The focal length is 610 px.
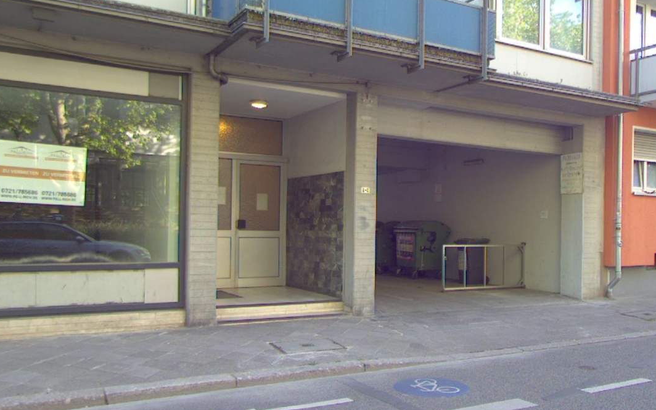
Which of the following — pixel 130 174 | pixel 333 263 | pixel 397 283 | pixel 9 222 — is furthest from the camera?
pixel 9 222

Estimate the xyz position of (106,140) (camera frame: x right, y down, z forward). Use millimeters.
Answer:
(-4613, -1282, 12937)

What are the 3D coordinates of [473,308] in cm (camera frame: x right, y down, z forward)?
(244, 167, 1003)

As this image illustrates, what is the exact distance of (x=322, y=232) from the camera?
10.1 metres

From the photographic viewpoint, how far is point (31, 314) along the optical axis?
7415 mm

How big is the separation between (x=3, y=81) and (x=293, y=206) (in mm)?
5276

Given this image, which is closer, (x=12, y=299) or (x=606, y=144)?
(x=12, y=299)

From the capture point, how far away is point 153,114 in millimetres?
9479

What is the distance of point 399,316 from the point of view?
30.1ft

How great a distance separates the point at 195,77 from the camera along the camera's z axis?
832 centimetres

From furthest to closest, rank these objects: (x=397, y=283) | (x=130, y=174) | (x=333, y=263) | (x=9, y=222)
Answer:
(x=9, y=222) > (x=397, y=283) > (x=130, y=174) > (x=333, y=263)

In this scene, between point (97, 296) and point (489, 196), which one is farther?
point (489, 196)

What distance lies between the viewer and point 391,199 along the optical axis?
1804 cm

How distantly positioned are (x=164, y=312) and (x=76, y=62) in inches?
127

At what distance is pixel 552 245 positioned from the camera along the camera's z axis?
1265 cm

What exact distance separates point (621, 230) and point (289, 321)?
763 centimetres

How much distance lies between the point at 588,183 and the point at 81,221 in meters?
14.4

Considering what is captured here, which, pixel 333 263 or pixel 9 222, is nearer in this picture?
pixel 333 263

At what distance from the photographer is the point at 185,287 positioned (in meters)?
8.18

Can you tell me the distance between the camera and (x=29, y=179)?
749 centimetres

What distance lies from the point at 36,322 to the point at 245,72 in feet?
13.6

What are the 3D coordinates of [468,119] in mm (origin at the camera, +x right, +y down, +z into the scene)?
(2637, -1535, 11292)

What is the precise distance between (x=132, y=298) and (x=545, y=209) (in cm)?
878
